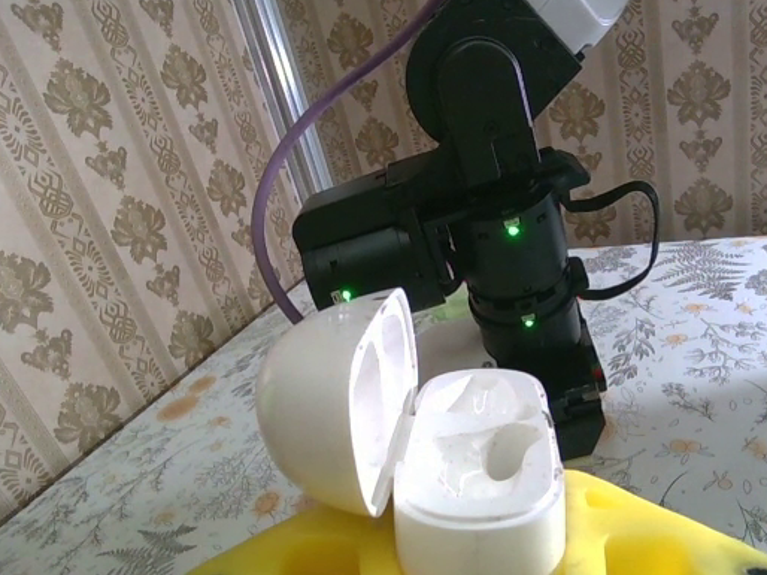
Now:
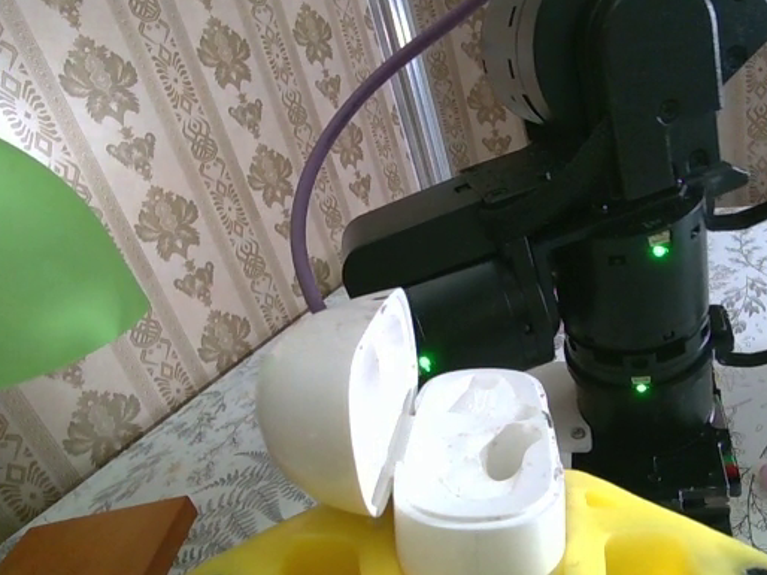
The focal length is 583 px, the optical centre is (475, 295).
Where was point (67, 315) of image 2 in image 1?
out of view
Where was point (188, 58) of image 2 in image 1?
[33, 105]
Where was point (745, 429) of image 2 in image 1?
[641, 482]
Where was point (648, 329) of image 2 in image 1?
moved
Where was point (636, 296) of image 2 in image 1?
moved
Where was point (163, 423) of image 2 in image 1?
[8, 523]
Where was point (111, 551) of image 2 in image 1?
out of view
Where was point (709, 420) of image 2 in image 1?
moved
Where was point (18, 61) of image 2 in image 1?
out of view
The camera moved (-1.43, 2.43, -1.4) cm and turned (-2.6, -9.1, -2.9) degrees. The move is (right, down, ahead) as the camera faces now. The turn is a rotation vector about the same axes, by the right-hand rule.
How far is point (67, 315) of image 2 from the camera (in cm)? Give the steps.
Match in image 1: out of view, so can't triangulate
Depth by eye ≈ 24.8 cm
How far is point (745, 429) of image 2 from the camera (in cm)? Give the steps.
Match in image 1: (641, 482)
Lens distortion: small
With the camera's turn undone = (641, 482) rotated by (2.6, 9.1, 2.9) degrees = (734, 474)
Disparity in y = 474 − 429 = 45 px
Pixels from centre = 474 − 295 = 179 px
Depth = (focal length × move down − pixels from centre × move ahead) ÷ disparity = (583 × 2.43 − 179 × (-1.4)) ÷ 45 = (1416.69 − (-250.6)) ÷ 45 = 1667.29 ÷ 45 = 37.1 cm
